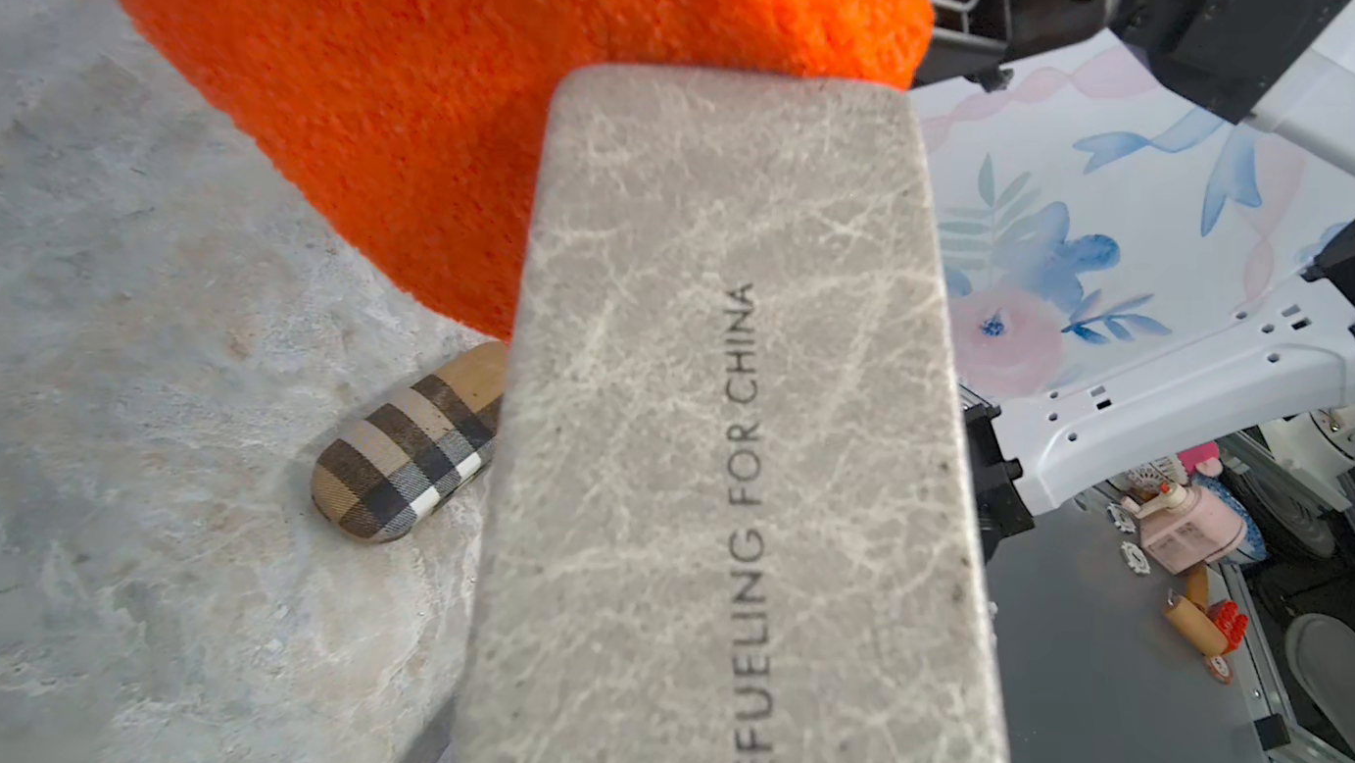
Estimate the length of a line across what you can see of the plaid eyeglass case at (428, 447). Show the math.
Actual size ≈ 6.3 cm
Opposite edges: (388, 399), (461, 486)
Size in the image = √((461 − 388)² + (486 − 399)²) = 114 px
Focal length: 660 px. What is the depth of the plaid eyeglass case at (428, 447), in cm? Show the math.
Distance from the camera = focal length × actual size / size in the image = 660 × 6.3 / 114 = 36.5 cm
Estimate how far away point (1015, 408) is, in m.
0.451
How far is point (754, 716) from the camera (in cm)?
7.5
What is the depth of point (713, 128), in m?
0.115
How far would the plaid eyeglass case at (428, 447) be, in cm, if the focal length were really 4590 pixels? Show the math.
Distance from the camera = focal length × actual size / size in the image = 4590 × 6.3 / 114 = 253.7 cm
